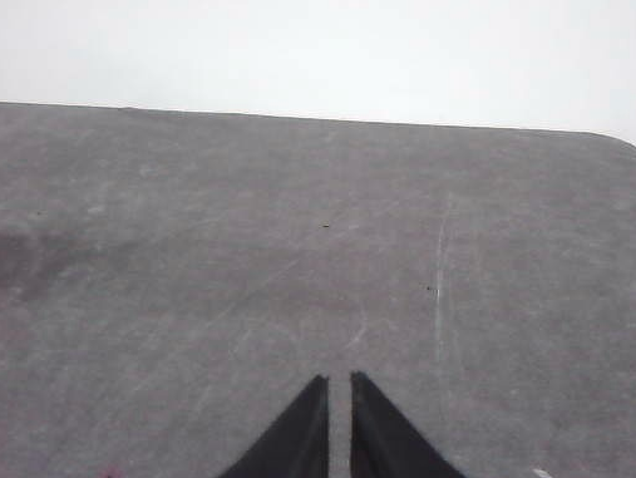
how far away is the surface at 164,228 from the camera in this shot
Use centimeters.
44.4 cm
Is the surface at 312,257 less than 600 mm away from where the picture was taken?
Yep
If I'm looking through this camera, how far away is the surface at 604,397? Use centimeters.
30.0 cm
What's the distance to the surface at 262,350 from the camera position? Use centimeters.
32.3 cm
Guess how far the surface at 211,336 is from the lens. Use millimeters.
333 mm
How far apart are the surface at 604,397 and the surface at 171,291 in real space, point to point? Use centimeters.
26.4 cm
